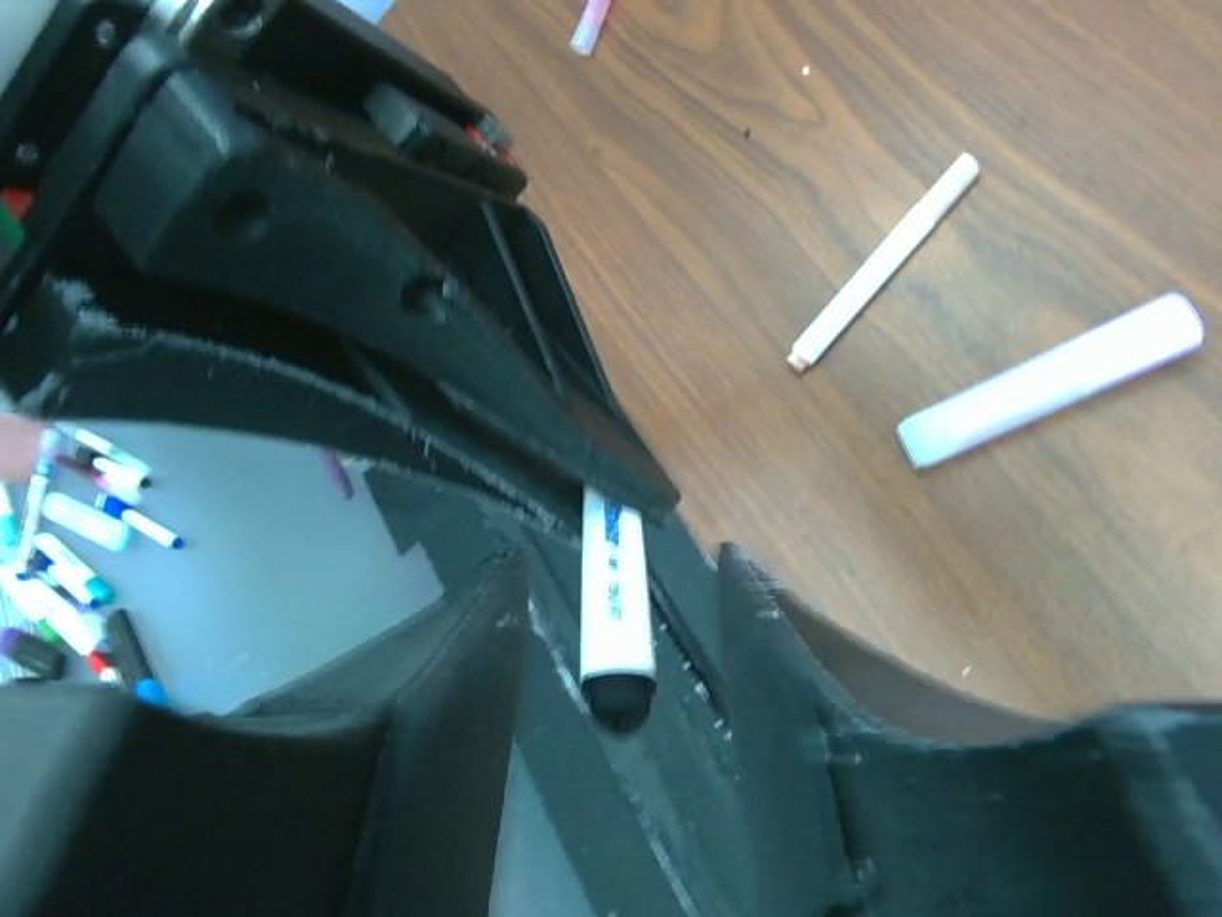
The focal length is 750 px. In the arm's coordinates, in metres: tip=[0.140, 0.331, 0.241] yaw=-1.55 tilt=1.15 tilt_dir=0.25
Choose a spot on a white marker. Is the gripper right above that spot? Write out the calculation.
White marker: pixel (1159, 333)
Going straight down, the gripper lands at: (619, 560)
Gap right in the image ≈ 0.130 m
Gap up in the image ≈ 0.099 m
Image right, in the arm's axes = (cos(yaw), sin(yaw)) = (cos(-1.55), sin(-1.55)) = (0.021, -1.000)
Image up, in the arm's axes = (-sin(yaw), cos(yaw)) = (1.000, 0.021)
Move = gap right × image right + gap up × image up = 0.130 × (0.021, -1.000) + 0.099 × (1.000, 0.021) = (0.102, -0.128) m
Goal = tip + move = (0.140, 0.331) + (0.102, -0.128) = (0.242, 0.203) m
Distance to move = √(0.102² + (-0.128)²) = 0.164 m
Lined up (within 0.02 m)? 0.164 ≥ 0.02, so no
